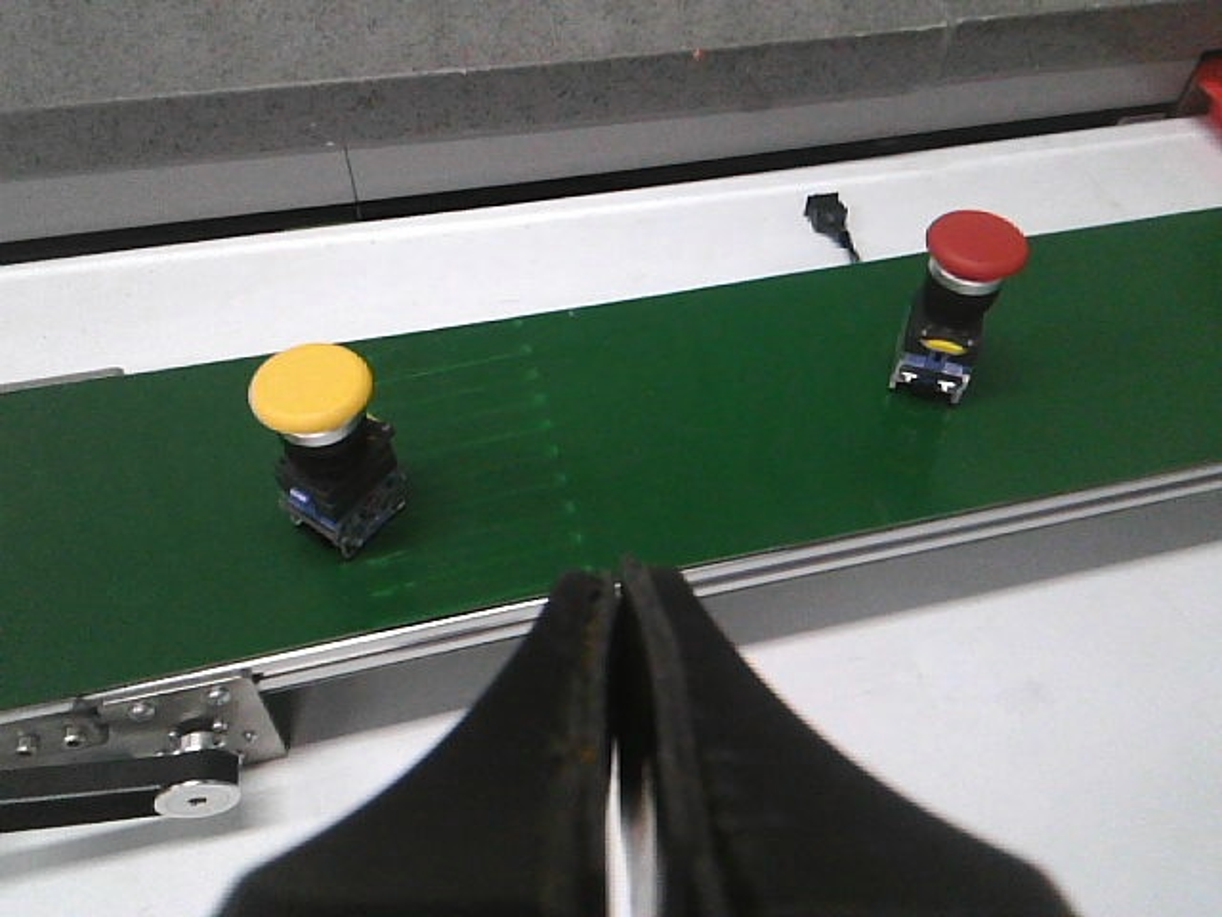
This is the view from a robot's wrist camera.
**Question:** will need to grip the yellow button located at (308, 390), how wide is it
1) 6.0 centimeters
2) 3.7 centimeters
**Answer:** 2) 3.7 centimeters

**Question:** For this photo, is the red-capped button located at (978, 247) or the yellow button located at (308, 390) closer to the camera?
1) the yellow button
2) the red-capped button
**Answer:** 1) the yellow button

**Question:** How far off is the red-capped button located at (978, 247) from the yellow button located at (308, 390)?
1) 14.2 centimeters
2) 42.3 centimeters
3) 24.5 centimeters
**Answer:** 3) 24.5 centimeters

